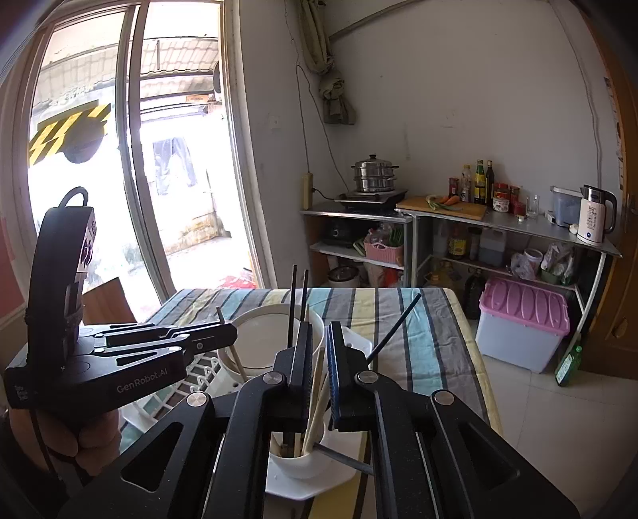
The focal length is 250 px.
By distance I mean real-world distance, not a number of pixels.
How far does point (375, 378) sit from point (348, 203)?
4.476 ft

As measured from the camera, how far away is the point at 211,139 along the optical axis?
2670 millimetres

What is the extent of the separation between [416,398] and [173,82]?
133.98 inches

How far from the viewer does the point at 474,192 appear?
45.64 inches

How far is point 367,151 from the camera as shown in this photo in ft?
5.18

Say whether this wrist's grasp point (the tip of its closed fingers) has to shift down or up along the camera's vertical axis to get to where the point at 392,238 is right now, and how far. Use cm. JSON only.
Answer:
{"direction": "up", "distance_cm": 19.3}

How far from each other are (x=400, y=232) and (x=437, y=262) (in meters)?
0.37

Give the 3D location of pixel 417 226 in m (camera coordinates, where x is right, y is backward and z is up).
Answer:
(0.509, -1.159, 0.211)

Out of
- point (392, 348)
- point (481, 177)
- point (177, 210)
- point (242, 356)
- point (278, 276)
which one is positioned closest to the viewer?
point (242, 356)

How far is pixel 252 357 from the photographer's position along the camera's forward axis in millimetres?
316

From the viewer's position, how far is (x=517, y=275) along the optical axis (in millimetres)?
1017

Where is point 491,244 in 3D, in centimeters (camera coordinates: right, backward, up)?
(97.3, -111.7, 13.3)

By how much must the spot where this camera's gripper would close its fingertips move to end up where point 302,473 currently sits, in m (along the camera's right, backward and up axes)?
(-0.016, -0.055, -0.173)

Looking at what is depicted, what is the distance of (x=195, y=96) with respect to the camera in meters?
2.27

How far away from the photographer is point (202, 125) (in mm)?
2548

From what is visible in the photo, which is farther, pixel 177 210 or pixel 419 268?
pixel 177 210

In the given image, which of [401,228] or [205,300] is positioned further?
[401,228]

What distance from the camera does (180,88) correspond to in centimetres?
203.4

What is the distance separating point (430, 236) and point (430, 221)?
0.10 metres

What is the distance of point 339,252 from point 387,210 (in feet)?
1.40

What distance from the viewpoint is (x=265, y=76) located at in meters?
1.11

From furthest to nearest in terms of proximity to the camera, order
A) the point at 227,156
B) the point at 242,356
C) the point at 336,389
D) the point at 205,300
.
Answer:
1. the point at 227,156
2. the point at 205,300
3. the point at 242,356
4. the point at 336,389

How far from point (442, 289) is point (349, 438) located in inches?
15.97

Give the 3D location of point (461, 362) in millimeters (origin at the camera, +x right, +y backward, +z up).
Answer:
(224, -313, -147)

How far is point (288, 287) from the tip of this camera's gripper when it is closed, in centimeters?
155.1

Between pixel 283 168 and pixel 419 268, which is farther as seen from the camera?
pixel 283 168

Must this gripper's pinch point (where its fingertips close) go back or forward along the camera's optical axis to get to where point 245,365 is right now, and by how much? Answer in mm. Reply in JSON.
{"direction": "forward", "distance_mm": 159}
